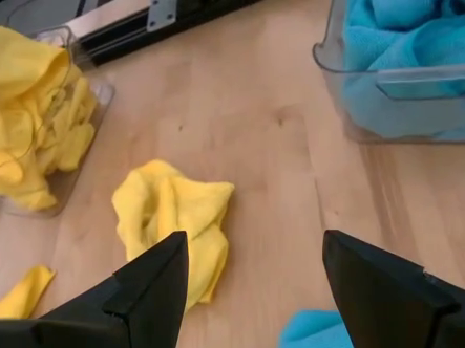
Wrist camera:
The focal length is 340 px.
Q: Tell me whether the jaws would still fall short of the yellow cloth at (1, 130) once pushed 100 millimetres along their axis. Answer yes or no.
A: yes
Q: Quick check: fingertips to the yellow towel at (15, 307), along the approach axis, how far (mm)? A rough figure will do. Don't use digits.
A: two hundred fifteen millimetres
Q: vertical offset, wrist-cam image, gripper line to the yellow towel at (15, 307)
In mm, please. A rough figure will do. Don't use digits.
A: down: one hundred ninety-seven millimetres
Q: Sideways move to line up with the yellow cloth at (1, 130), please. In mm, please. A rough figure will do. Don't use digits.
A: left: two hundred sixty-nine millimetres
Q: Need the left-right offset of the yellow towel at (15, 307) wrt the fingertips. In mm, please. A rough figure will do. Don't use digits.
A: left: two hundred forty-six millimetres
